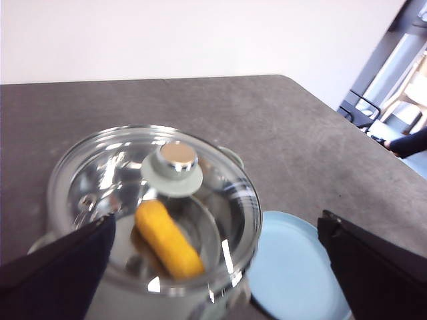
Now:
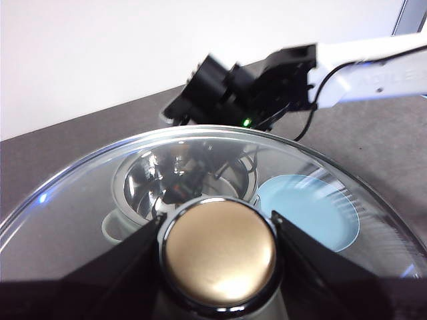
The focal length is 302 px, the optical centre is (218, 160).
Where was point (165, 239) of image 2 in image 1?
moved
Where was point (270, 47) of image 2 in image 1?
[252, 65]
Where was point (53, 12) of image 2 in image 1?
out of view
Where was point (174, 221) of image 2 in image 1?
moved
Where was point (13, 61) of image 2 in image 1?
out of view
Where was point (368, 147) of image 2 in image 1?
[347, 195]
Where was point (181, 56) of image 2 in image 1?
[159, 47]
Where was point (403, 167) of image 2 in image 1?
[381, 224]
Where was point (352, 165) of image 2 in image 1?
[333, 212]
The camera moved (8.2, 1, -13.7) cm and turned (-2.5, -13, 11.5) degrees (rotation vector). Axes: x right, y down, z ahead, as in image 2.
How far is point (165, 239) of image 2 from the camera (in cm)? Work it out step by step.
Match in image 1: it moved, so can't triangulate
Depth: about 10.2 cm
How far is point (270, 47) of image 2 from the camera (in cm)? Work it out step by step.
Match in image 1: (252, 65)
Lens distortion: small
Corrected for the turn = (252, 65) rotated by (2.5, 13, -11.5) degrees = (302, 33)
Shift in x = 302 - 270 = 32 px
Pixels from centre = 302 - 218 = 84 px
Depth = (focal length * move right - pixels from centre * move ahead) / shift = (302 * 8.2 - 84 * (-13.7)) / 32 = (2476.4 - (-1150.8)) / 32 = 3627.2 / 32 = 113.3 cm
